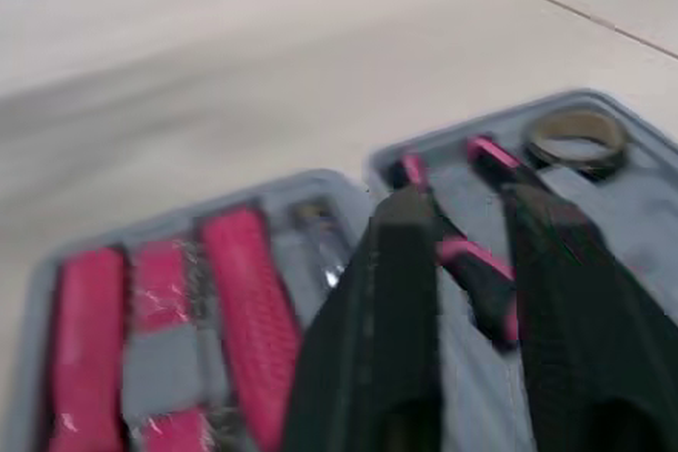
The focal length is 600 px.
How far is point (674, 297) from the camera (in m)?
0.189
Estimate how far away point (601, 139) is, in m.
0.257
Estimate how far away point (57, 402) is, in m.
0.175
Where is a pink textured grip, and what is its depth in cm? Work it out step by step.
Pixel: (262, 339)
Edges: (225, 341), (298, 326)
Size in the image = √((298 - 225)² + (341 - 326)²) = 75 px
Physical size ≈ 2.3 cm
Distance = focal length × physical size / size in the image = 600 × 2.3 / 75 = 18.4 cm
